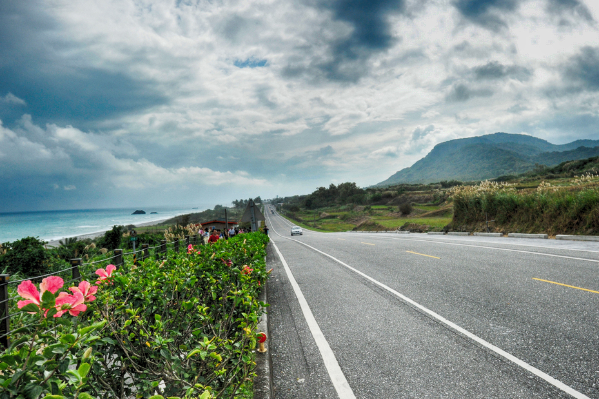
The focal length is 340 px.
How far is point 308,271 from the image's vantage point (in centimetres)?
1078

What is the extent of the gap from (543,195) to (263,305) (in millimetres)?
18263

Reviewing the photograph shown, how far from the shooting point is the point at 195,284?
3.97 m

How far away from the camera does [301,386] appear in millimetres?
3652

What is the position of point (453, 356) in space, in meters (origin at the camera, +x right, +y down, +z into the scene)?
(1.92, 1.94, 4.00)

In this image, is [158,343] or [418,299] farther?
[418,299]

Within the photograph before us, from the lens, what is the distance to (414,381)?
3540 mm

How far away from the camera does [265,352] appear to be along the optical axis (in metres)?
4.31

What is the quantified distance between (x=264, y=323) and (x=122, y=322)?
288 cm

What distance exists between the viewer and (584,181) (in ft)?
51.3

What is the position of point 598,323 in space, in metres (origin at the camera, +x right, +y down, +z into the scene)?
(4.26, 1.77, 4.50)

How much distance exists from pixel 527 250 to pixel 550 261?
230 cm

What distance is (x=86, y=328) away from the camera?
1.47 meters

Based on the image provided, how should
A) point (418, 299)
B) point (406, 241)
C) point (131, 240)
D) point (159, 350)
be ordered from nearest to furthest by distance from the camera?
point (159, 350) < point (418, 299) < point (131, 240) < point (406, 241)

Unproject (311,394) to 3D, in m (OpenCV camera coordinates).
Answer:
(0.13, 2.06, 3.47)

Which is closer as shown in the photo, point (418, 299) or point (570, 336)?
point (570, 336)

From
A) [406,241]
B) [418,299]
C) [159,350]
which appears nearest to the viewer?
[159,350]

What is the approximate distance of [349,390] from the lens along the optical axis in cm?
347

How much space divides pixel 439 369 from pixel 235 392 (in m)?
2.45

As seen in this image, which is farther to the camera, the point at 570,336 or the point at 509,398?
the point at 570,336

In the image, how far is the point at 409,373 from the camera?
3699 millimetres

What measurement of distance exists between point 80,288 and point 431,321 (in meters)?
4.86

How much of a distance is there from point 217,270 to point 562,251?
35.8ft
